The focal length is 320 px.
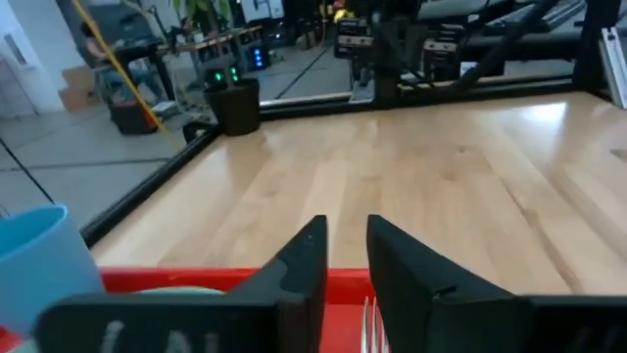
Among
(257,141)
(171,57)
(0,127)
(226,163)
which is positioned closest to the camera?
(226,163)

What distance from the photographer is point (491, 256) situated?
0.893 ft

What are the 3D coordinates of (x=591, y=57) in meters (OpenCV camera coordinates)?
(0.491, -0.218, 0.561)

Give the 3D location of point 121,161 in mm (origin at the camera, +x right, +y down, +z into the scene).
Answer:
(-1949, -183, 3161)

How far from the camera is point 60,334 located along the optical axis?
0.036m

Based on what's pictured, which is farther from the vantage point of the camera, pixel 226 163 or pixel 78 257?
pixel 226 163

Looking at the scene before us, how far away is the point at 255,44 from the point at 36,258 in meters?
5.319

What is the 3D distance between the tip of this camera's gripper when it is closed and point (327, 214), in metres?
0.259

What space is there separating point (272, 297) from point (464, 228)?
295mm

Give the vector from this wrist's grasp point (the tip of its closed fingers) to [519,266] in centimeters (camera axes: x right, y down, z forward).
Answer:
(15.7, 5.2, 14.8)

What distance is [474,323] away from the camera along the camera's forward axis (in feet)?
0.150

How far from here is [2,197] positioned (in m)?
2.804

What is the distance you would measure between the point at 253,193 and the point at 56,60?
20.818 ft

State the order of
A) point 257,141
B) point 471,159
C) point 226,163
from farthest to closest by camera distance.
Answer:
point 257,141 → point 226,163 → point 471,159

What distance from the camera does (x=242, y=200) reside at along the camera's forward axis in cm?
42.8

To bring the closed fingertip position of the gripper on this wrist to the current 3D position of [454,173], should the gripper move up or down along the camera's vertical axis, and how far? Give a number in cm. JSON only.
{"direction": "up", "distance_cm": 2.7}

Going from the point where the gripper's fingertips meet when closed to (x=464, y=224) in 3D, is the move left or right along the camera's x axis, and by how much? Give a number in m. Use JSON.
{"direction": "right", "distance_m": 0.138}

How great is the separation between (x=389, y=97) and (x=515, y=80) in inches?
10.07

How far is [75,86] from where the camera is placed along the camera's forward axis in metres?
5.128

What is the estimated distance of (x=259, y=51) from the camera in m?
5.047

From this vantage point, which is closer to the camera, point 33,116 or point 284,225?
point 284,225

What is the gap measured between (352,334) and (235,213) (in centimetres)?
22.9

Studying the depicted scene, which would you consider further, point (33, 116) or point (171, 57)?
point (33, 116)

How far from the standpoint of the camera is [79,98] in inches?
203.60

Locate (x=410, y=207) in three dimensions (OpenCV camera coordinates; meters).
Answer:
(0.106, 0.031, 0.353)

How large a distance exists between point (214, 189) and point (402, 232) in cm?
42.1

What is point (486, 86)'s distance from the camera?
638 mm
